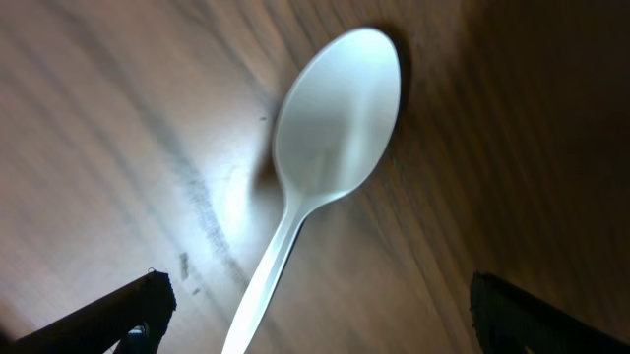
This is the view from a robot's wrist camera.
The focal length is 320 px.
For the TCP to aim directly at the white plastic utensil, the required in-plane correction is 1 cm right and 5 cm up.
